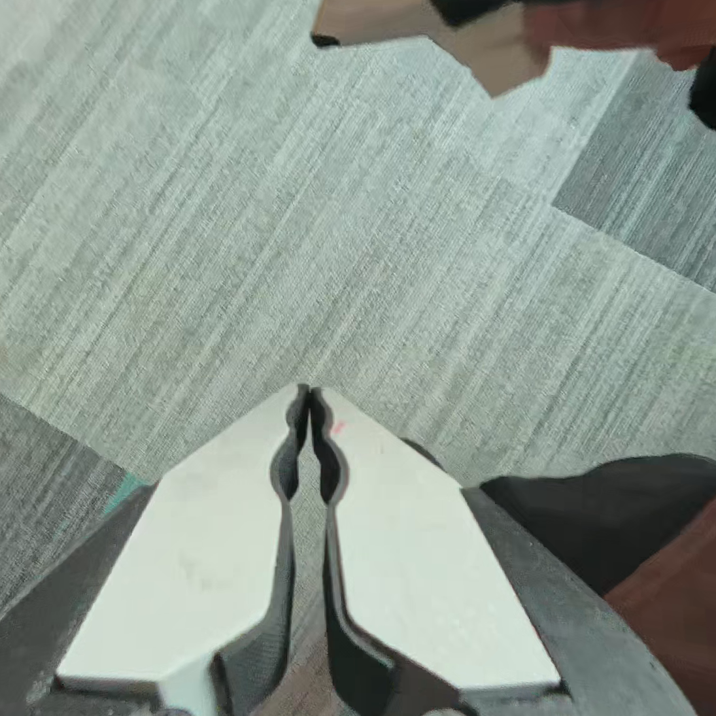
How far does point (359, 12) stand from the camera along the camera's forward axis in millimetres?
182

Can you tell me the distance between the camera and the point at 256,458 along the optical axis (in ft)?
0.332

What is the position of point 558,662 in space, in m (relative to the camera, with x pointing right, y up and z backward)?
(0.025, -0.039, -0.064)

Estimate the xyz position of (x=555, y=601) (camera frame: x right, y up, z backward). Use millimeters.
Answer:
(28, -35, -73)

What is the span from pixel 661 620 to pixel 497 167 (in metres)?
1.081

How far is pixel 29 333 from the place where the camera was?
3.465 ft

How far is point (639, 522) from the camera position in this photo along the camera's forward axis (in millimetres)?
408

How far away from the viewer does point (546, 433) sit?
42.34 inches

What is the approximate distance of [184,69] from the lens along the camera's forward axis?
1213 mm

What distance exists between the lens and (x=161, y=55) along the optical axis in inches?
47.91

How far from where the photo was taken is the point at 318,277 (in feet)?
3.687

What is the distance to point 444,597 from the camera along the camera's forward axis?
72mm

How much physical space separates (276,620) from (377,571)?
0.017m

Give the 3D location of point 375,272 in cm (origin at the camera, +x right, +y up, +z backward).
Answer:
(2.7, 16.3, -113.4)
